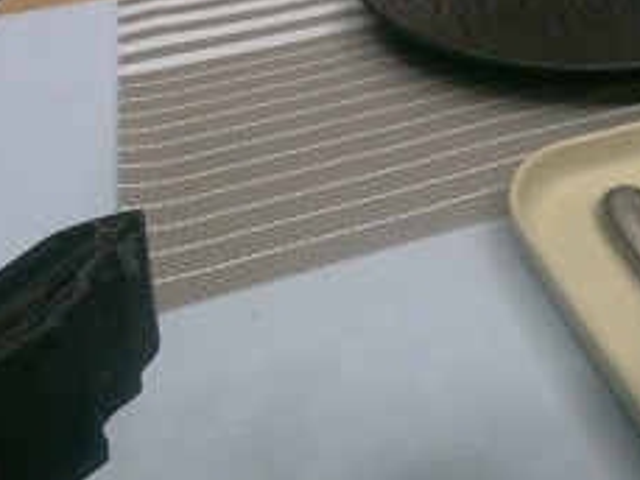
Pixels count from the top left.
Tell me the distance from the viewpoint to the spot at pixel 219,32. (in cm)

32.0

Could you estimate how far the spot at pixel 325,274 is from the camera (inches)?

7.7

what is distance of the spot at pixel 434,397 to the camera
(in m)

0.161

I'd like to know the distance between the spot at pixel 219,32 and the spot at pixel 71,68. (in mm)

74

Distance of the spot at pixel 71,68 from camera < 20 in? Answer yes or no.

Yes

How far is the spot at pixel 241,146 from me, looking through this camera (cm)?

24.8

